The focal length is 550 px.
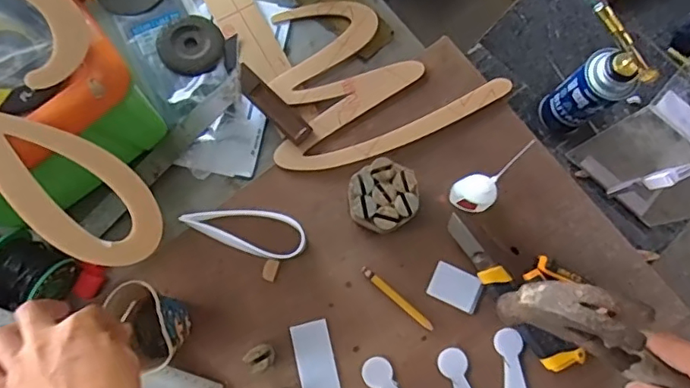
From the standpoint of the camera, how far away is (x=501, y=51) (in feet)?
2.777

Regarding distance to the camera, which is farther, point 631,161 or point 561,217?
point 631,161

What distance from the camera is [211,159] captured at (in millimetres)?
632

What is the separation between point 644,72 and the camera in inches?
24.96

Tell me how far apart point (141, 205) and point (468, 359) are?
0.365 m

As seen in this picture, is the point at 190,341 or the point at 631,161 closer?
the point at 190,341

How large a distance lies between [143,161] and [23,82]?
18.3 centimetres

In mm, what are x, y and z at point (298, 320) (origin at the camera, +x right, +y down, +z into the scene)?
(-50, 136, 595)

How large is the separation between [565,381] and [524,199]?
7.65 inches

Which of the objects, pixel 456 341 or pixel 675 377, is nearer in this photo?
pixel 675 377

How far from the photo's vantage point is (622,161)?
750mm

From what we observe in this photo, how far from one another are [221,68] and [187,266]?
0.235 meters

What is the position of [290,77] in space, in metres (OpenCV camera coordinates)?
(-0.064, -0.136, 0.641)

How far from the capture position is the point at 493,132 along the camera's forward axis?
2.066 feet

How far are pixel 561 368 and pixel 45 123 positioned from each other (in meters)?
0.539

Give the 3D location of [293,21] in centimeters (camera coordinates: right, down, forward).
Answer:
(-6.3, -21.0, 66.8)

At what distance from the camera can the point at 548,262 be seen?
1.934 feet

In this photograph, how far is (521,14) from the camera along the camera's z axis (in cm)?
85.0

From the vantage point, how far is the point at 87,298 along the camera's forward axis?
23.52 inches

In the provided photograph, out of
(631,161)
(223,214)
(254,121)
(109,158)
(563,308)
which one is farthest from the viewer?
(631,161)

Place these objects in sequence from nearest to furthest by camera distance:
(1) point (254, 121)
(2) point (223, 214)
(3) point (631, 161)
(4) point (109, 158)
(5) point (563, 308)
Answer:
(5) point (563, 308)
(4) point (109, 158)
(2) point (223, 214)
(1) point (254, 121)
(3) point (631, 161)

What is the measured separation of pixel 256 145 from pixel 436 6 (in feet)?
3.271

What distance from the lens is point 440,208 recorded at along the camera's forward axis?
24.11 inches
